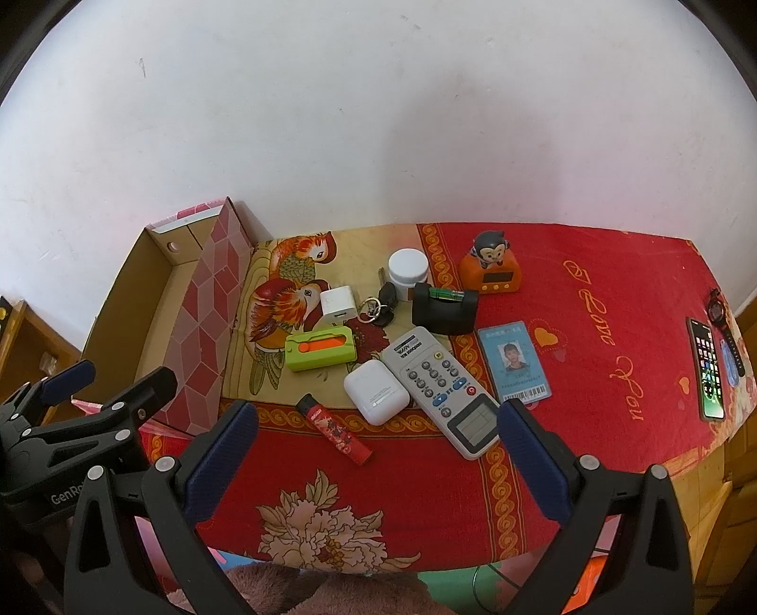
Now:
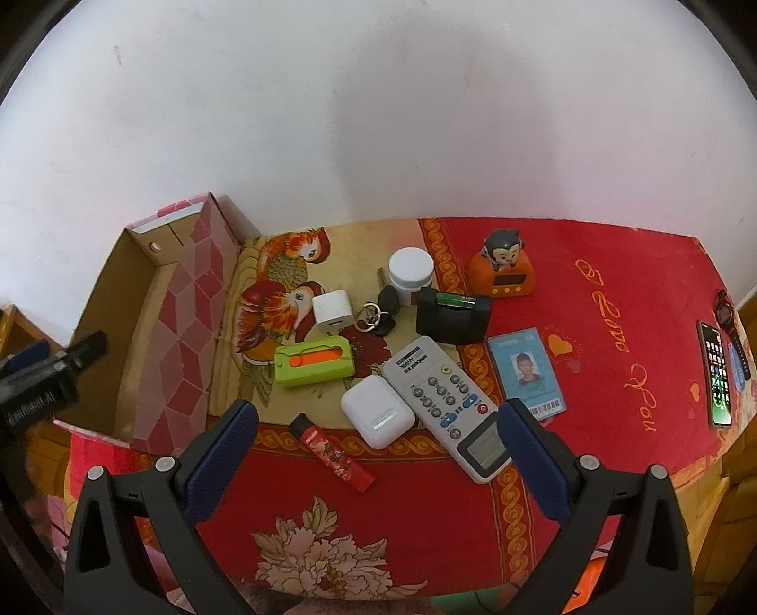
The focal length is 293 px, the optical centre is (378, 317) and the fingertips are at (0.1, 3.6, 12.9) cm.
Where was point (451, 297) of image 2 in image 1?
[443, 291]
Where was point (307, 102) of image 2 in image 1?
[316, 119]
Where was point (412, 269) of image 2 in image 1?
[409, 267]
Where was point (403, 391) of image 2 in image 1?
[399, 374]
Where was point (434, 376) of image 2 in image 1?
[427, 361]
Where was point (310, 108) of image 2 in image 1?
[318, 124]
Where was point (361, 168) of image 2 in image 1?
[365, 178]
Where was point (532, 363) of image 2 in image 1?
[519, 352]
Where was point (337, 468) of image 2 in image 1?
[339, 442]
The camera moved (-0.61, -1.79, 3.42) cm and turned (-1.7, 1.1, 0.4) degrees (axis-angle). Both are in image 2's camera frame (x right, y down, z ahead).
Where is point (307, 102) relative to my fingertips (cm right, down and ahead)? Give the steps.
In image 1: (316, 119)
Lens distortion: too large to triangulate
Depth ≈ 21.7 cm
Right of the camera ≈ -6.8 cm
Down from the camera ≈ -20.5 cm
From the fingertips = (right, down, depth) - fingertips = (-6.8, -20.5, 21.7) - (0.1, 3.6, 12.9) = (-6.9, -24.1, 8.8) cm
Between the fingers? no
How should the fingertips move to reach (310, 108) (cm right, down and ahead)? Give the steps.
In image 1: (318, 124)
Lens distortion: too large to triangulate
Depth ≈ 22.3 cm
Right of the camera ≈ -6.6 cm
Down from the camera ≈ -20.1 cm
From the fingertips = (right, down, depth) - fingertips = (-6.6, -20.1, 22.3) - (0.1, 3.6, 12.9) = (-6.7, -23.7, 9.4) cm
Between the fingers? no
